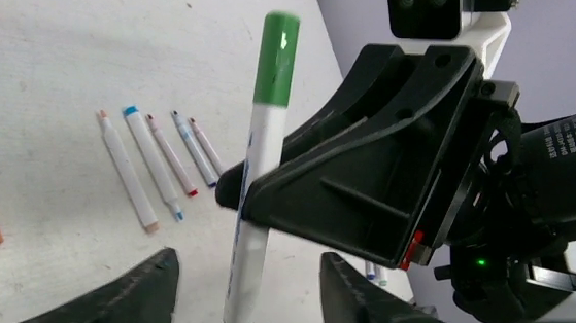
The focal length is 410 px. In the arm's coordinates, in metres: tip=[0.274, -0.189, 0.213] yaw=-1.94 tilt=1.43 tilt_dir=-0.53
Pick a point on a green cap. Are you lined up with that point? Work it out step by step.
Green cap: pixel (273, 74)
Spot straight below the gripper: (247, 260)
Offset right in the image ~ -0.023 m (measured in the arm's xy plane; from this camera angle, the point appears right of the landing spot)
Offset up in the image ~ 0.052 m
Image right, in the arm's axes = (cos(yaw), sin(yaw)) = (cos(-1.94), sin(-1.94)) = (-0.361, -0.933)
Image up, in the arm's axes = (-sin(yaw), cos(yaw)) = (0.933, -0.361)
Move = offset right * image right + offset up * image up = -0.023 * (-0.361, -0.933) + 0.052 * (0.933, -0.361) = (0.057, 0.003) m
New position = tip + move = (0.274, -0.189) + (0.057, 0.003) = (0.331, -0.186) m
Distance to move = sqrt(0.057**2 + 0.003**2) = 0.057 m
Lined up (within 0.02 m)? 0.057 >= 0.02, so no
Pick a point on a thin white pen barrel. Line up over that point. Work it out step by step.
Thin white pen barrel: pixel (163, 143)
Spot straight below the gripper: (247, 260)
Offset right in the image ~ 0.071 m (measured in the arm's xy plane; from this camera angle, the point appears left of the landing spot)
Offset up in the image ~ 0.184 m
Image right, in the arm's axes = (cos(yaw), sin(yaw)) = (cos(-1.94), sin(-1.94)) = (-0.361, -0.933)
Image up, in the arm's axes = (-sin(yaw), cos(yaw)) = (0.933, -0.361)
Move = offset right * image right + offset up * image up = 0.071 * (-0.361, -0.933) + 0.184 * (0.933, -0.361) = (0.146, -0.133) m
New position = tip + move = (0.274, -0.189) + (0.146, -0.133) = (0.420, -0.322) m
Distance to move = sqrt(0.146**2 + (-0.133)**2) = 0.197 m
Lined up already (within 0.02 m)? 0.197 >= 0.02, so no
